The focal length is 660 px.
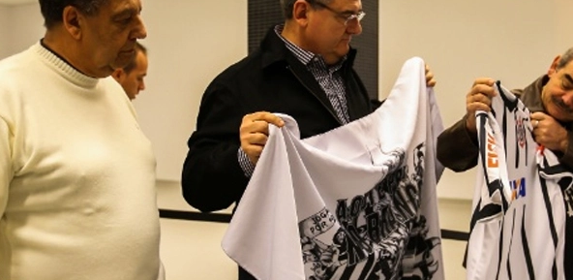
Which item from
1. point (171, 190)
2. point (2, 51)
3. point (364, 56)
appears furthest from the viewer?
point (2, 51)

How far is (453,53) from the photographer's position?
848cm

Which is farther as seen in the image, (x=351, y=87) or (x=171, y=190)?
(x=171, y=190)

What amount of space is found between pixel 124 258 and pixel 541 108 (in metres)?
1.31

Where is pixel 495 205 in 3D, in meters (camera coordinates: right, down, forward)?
(0.54, 0.17, 1.70)

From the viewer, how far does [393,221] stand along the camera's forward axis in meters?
1.79

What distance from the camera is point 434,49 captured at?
28.3 feet

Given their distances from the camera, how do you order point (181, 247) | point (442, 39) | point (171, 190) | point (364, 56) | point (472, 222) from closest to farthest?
point (472, 222) → point (364, 56) → point (181, 247) → point (442, 39) → point (171, 190)

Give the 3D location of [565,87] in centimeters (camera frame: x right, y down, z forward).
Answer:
(82, -15, 193)

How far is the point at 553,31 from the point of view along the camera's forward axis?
7.85m

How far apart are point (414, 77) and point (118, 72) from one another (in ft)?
5.63

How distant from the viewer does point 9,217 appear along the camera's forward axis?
4.81 feet

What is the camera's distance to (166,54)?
1156 centimetres

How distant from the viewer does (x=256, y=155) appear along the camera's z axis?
1484 mm

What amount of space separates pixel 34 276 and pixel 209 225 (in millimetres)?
5979

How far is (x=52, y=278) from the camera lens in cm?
147

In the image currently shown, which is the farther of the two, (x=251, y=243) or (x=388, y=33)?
(x=388, y=33)

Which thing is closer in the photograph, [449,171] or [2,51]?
[449,171]

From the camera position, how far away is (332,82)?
184 centimetres

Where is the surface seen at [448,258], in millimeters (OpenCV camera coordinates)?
(1302, 948, 5312)

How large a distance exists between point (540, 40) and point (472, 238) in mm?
6900

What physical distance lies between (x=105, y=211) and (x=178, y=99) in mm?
10097

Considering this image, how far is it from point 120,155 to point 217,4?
9.71m
